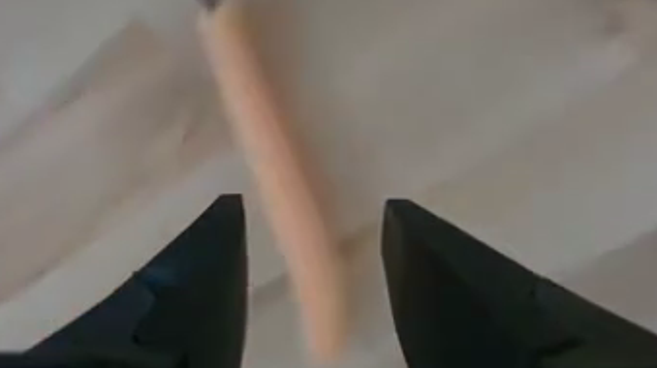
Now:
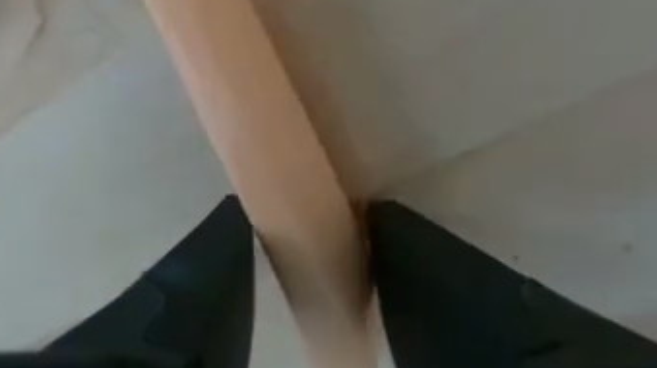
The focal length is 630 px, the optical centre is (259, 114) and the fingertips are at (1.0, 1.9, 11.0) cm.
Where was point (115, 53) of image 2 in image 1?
[227, 148]
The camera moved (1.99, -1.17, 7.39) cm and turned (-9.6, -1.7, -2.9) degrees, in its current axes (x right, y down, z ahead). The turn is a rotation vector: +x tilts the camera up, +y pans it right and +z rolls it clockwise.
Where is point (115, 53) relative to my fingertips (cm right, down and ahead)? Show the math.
Match in image 1: (227, 148)
Lens distortion: small
With the camera's turn undone = (227, 148) rotated by (9.6, 1.7, 2.9) degrees = (247, 41)
Disparity in x = 247 - 115 = 132 px
Pixels from centre = 247 - 259 = -12 px
Depth = (focal length * move right - pixels from centre * move ahead) / disparity = (630 * 1.99 - (-12) * 7.39) / 132 = (1253.7 - (-88.68)) / 132 = 1342.38 / 132 = 10.2 cm
Right of the camera = (x - centre x) * depth / focal length = (115 - 259) * 10.2 / 630 = -2.3 cm
Down from the camera = (y - centre y) * depth / focal length = (53 - 114) * 10.2 / 630 = -1.0 cm
Offset = (right, down, depth) - fingertips = (-2.3, -1.0, 10.2) - (1.0, 1.9, 11.0) = (-3.3, -2.9, -0.8) cm
If I closed now, would that point be between the fingertips? no
